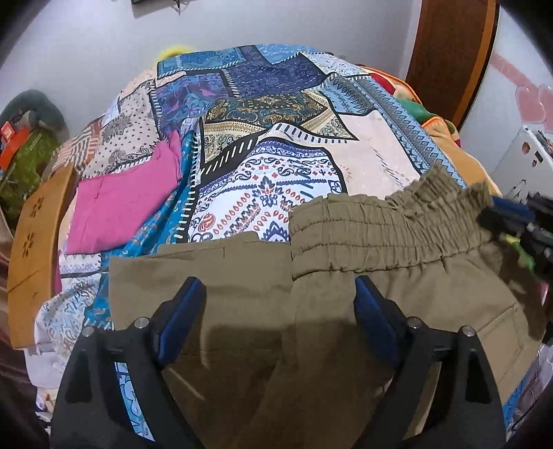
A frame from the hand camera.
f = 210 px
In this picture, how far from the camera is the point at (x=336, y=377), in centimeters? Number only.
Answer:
8.0
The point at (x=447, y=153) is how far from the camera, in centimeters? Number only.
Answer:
28.5
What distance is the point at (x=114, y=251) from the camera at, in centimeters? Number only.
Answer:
24.1
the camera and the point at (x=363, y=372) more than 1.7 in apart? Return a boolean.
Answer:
true
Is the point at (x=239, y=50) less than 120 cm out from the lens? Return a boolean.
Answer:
true
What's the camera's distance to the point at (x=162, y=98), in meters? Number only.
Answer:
0.396
